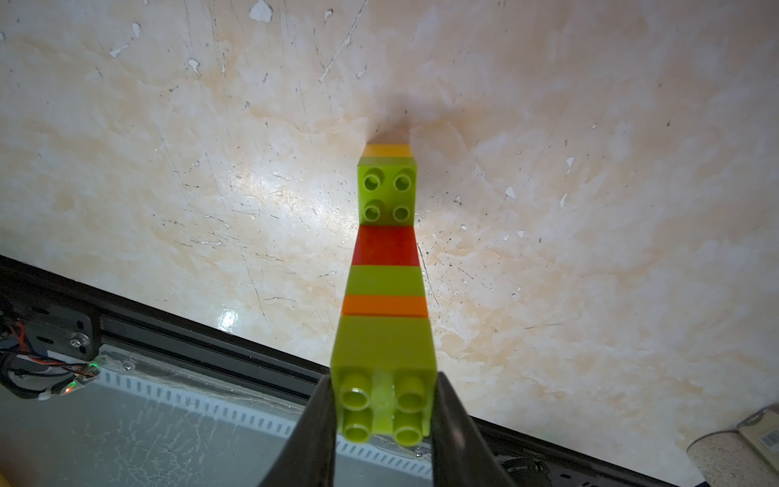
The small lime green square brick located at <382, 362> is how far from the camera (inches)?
Close to 3.2 in.

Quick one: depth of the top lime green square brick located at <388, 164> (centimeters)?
It's roughly 14.4 cm from the lens.

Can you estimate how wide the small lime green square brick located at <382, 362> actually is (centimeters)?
3.1 cm

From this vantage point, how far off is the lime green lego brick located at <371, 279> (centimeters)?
Around 11.3 cm.

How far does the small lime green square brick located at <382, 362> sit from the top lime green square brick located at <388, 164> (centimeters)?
Just about 9.4 cm.

